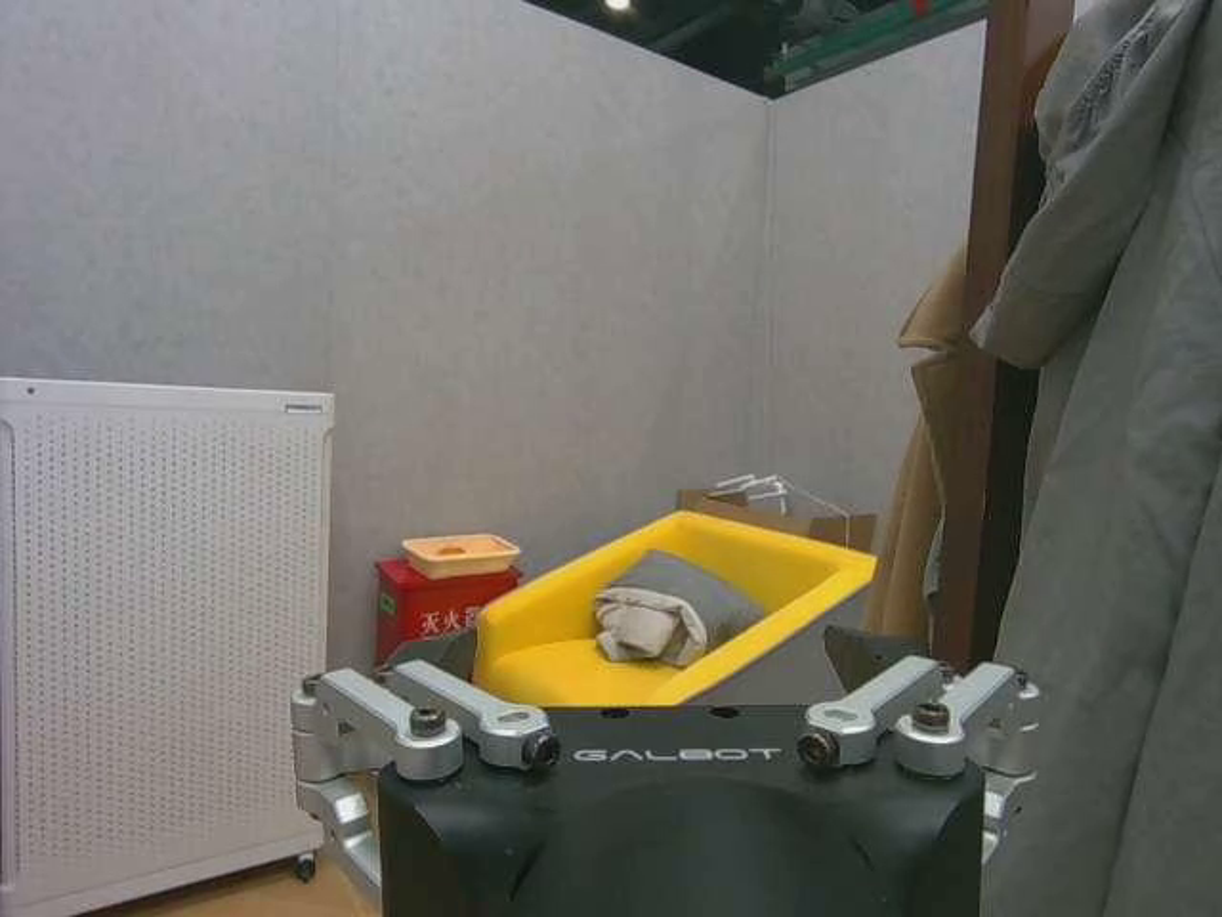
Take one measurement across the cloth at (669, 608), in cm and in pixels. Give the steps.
Physical size ≈ 35.8 cm
Opposite edges: (603, 653), (716, 577)
Size in the image = √((716 − 603)² + (653 − 577)²) = 136 px
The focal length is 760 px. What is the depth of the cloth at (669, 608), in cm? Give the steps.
Depth = focal length × physical size ÷ size in the image = 760 × 35.8 ÷ 136 = 200.1 cm
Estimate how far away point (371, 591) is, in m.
2.08
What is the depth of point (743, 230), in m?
2.74
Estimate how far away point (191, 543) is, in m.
1.47
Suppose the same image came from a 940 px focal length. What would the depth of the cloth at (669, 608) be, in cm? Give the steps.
Depth = focal length × physical size ÷ size in the image = 940 × 35.8 ÷ 136 = 247.4 cm
